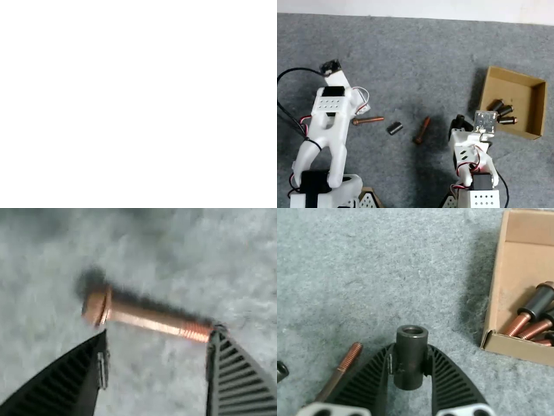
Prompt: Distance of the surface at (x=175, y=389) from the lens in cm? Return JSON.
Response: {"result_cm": 18.5}

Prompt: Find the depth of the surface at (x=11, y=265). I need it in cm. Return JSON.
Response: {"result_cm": 15.6}

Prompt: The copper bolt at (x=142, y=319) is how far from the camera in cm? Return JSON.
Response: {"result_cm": 16.8}

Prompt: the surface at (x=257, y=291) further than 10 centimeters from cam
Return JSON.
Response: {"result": true}

